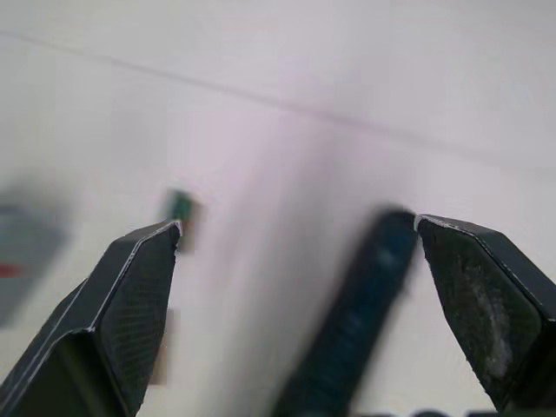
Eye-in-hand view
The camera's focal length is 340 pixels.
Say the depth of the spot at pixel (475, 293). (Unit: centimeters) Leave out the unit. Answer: 7.4
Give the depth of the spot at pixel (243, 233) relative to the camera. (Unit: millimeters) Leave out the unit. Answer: 257
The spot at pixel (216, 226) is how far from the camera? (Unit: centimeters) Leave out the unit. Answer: 25.8
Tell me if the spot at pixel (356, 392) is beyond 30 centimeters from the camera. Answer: No.
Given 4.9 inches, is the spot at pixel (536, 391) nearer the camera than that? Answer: Yes.
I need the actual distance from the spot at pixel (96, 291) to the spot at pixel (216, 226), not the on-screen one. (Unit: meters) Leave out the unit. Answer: 0.196
